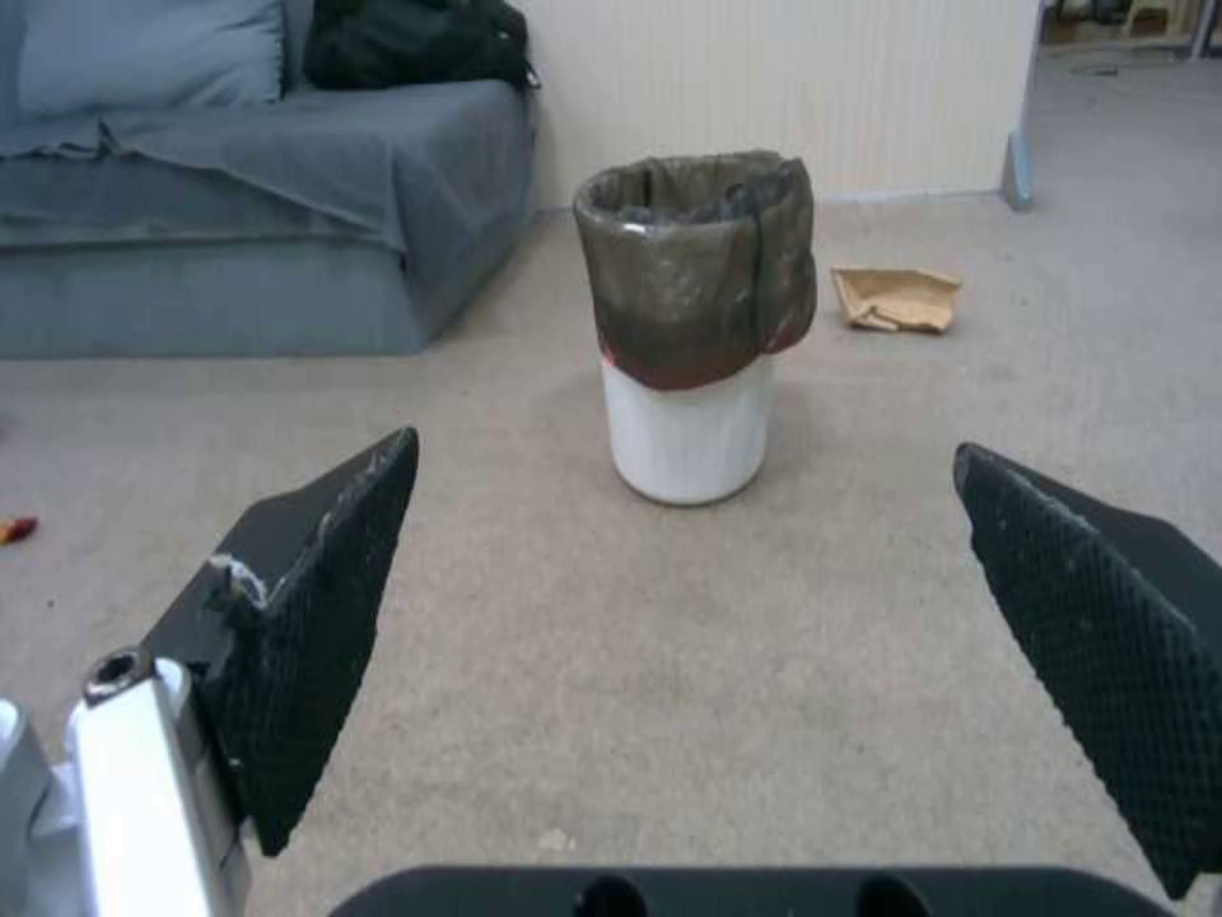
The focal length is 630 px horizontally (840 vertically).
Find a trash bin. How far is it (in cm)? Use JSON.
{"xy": [694, 320], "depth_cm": 60.9}
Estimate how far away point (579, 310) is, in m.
1.196
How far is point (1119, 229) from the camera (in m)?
1.277
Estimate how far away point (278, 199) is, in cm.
101.4
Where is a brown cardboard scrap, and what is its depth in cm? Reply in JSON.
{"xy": [894, 298], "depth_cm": 101.4}
